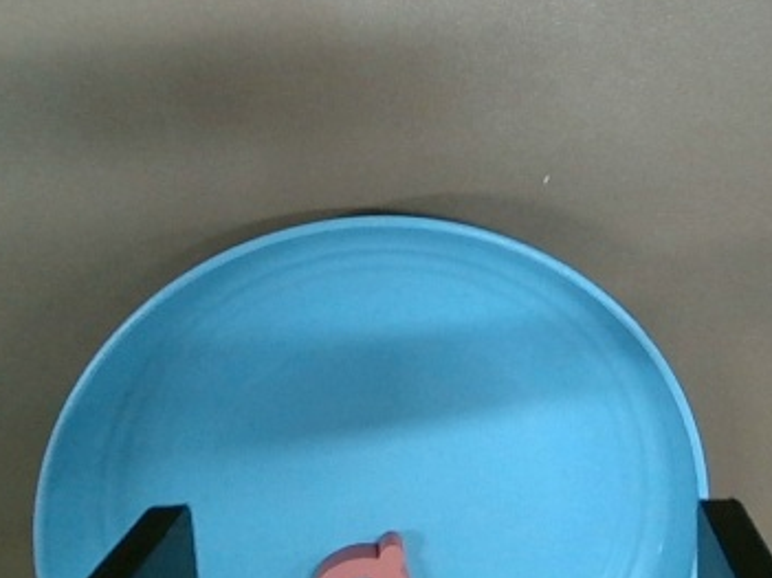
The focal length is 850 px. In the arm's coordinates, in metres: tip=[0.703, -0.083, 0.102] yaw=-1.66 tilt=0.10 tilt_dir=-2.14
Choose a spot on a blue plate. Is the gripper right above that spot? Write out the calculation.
Blue plate: at (350, 381)
Where the gripper would land: (435, 346)
Error right in the picture ≈ -0.026 m
Error up in the picture ≈ -0.010 m
Picture right, in the arm's axes = (cos(yaw), sin(yaw)) = (cos(-1.66), sin(-1.66)) = (-0.089, -0.996)
Picture up, in the arm's axes = (-sin(yaw), cos(yaw)) = (0.996, -0.089)
Move = error right * picture right + error up * picture up = -0.026 * (-0.089, -0.996) + (-0.010) * (0.996, -0.089) = (-0.008, 0.027) m
Target = tip + move = (0.703, -0.083) + (-0.008, 0.027) = (0.695, -0.056) m
Distance to move = sqrt((-0.008)^2 + 0.027^2) = 0.028 m
Lined up (within 0.02 m)? 0.028 >= 0.02, so no
